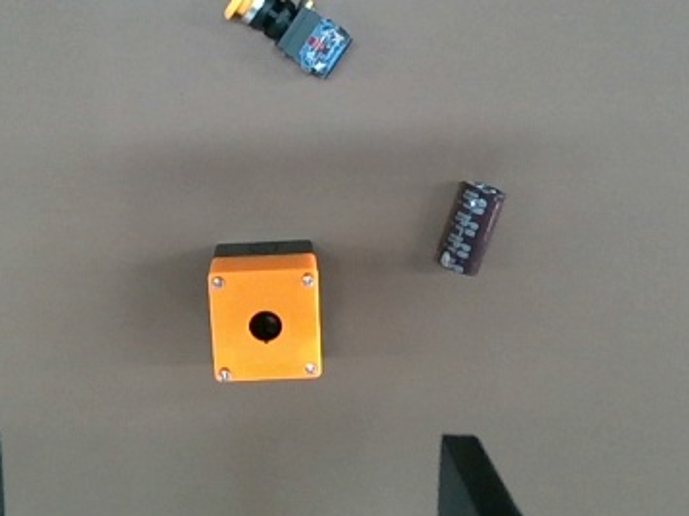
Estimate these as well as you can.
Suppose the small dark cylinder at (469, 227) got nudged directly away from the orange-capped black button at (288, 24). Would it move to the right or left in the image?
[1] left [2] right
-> [2]
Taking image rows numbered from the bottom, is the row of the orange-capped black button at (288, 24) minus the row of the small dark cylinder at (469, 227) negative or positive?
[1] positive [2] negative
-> [1]
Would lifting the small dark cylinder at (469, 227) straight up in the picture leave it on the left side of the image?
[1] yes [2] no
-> [2]
